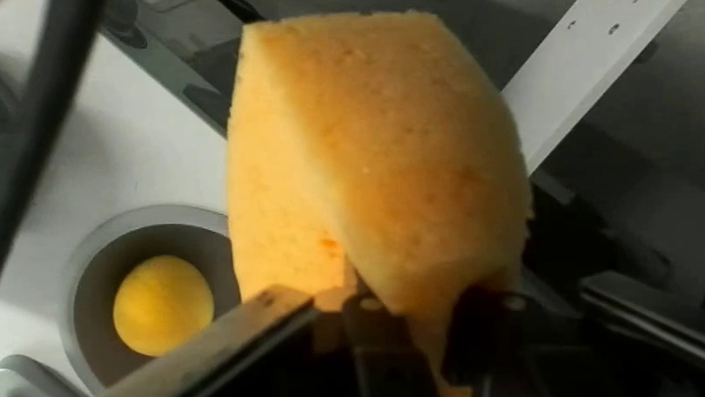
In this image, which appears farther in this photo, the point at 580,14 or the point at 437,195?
the point at 580,14

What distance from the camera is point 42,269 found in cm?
38.3

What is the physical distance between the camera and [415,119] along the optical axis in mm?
136

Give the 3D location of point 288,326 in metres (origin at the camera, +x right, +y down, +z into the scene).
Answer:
(-0.012, 0.024, 0.116)

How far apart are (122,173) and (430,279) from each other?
0.281 m

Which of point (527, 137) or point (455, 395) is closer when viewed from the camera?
point (455, 395)

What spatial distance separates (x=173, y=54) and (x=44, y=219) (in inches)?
5.45

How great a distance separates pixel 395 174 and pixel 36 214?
1.040ft

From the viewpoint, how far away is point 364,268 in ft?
0.412

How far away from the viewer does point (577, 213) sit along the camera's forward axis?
24.99 inches

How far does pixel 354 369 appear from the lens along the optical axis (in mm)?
102

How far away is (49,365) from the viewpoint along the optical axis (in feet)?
1.321

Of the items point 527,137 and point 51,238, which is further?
point 527,137

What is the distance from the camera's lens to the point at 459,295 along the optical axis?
0.130 m

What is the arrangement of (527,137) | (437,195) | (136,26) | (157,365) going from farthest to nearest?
(527,137), (136,26), (437,195), (157,365)

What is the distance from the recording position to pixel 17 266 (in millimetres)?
384

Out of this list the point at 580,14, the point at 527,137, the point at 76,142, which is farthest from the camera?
the point at 580,14

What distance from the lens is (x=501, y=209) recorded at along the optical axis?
13.4 cm

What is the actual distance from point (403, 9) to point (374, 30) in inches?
43.93

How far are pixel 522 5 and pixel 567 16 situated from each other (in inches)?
25.77

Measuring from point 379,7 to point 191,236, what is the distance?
943 millimetres

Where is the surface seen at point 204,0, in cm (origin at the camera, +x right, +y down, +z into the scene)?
(-14.3, -19.1, 60.8)

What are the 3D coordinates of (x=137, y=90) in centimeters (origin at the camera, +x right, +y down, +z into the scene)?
(-11.9, -6.0, 34.6)
